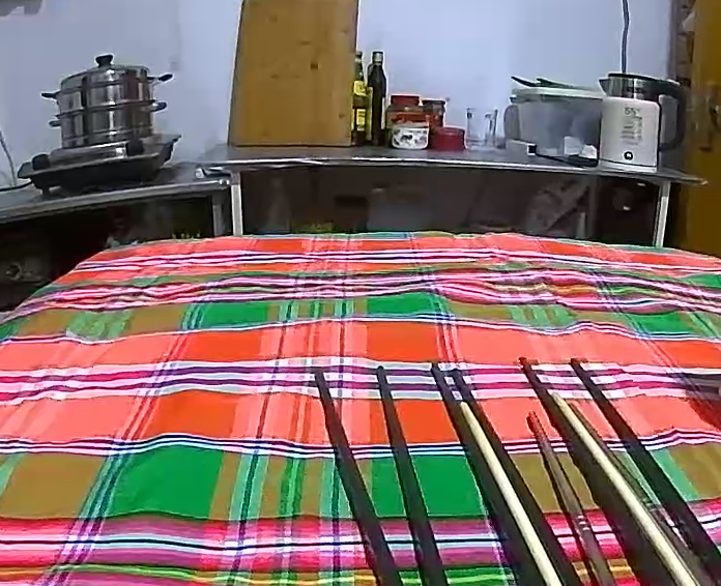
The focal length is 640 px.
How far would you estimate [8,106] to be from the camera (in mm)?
1581

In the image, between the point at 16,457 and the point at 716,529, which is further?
the point at 16,457

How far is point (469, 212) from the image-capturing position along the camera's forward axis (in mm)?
1728

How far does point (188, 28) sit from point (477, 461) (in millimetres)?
1657

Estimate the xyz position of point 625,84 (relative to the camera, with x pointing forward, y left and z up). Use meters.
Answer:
(1.361, -0.600, 0.519)

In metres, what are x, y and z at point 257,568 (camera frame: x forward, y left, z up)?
(0.201, 0.036, -0.093)

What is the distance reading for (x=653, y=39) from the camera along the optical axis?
1.734 m

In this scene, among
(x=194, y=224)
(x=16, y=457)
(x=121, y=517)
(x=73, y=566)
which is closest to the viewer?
(x=73, y=566)

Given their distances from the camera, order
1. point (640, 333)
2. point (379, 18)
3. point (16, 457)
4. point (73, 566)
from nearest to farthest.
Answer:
point (73, 566), point (16, 457), point (640, 333), point (379, 18)

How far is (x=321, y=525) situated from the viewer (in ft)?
0.735

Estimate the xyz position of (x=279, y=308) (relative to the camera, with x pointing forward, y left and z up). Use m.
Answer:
(0.426, 0.054, -0.009)

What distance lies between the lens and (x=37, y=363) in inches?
14.21

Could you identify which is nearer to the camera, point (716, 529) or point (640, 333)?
point (716, 529)

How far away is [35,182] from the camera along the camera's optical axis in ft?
4.139

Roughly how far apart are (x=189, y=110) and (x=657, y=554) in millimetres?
1694

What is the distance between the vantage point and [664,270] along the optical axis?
0.569 metres

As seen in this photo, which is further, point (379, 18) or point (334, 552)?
point (379, 18)

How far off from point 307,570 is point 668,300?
0.383 m

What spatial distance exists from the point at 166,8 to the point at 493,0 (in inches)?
34.97

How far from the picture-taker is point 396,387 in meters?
0.328

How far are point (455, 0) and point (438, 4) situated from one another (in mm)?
49

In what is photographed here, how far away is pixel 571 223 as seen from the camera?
1.726m

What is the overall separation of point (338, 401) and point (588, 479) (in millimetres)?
129
